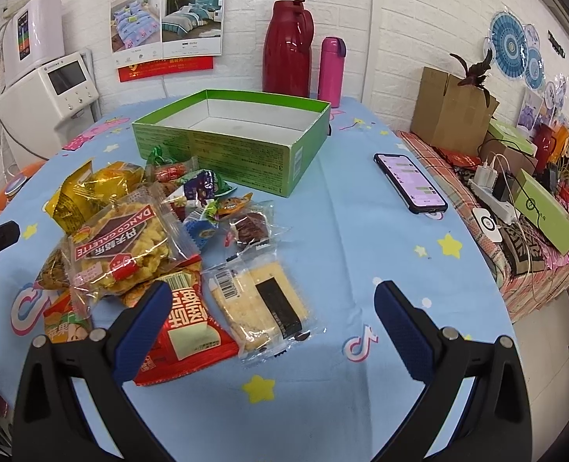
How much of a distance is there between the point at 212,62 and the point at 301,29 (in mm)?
297

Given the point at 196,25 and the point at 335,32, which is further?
the point at 335,32

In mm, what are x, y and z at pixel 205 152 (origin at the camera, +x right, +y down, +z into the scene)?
(-102, -102, 290)

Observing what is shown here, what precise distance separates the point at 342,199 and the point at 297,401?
232 mm

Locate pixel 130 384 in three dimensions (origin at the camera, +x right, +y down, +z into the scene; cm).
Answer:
(-11.7, 12.3, 13.0)

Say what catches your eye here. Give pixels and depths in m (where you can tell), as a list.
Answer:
- red thermos jug [288,52]: 0.479 m
- power strip [494,199]
- phone [412,184]: 0.318 m
- red packet [188,331]: 0.142 m
- clear Danco Galette bag [127,242]
- clear cracker packet [262,309]

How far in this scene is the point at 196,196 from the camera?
0.772 feet

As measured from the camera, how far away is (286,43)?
0.464 metres

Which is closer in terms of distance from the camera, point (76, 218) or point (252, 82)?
point (76, 218)

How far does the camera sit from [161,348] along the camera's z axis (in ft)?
0.433

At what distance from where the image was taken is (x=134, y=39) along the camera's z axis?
46.2cm

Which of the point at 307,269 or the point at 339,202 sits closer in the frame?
the point at 307,269

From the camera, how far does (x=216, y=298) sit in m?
0.176

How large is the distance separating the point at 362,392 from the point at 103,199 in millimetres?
292

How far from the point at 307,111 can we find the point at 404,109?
20.79 inches

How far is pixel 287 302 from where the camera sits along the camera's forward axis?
180 mm

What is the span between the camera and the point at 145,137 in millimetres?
314

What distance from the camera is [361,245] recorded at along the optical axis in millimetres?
245
